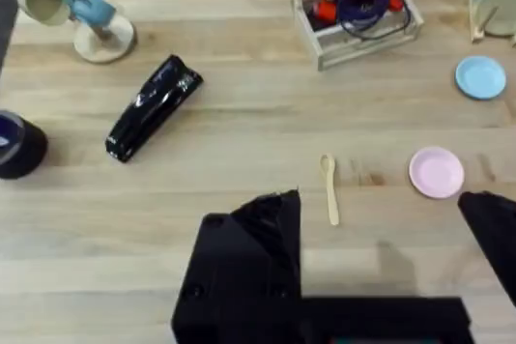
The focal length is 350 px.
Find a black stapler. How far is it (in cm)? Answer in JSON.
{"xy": [153, 106], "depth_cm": 52.8}
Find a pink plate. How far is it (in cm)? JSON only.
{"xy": [438, 174], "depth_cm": 52.3}
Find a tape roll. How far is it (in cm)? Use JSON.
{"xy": [14, 146], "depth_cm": 49.9}
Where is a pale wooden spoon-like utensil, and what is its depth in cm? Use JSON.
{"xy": [330, 187], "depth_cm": 52.3}
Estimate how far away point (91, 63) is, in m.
0.600
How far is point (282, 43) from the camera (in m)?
0.608
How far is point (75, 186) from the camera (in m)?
0.529
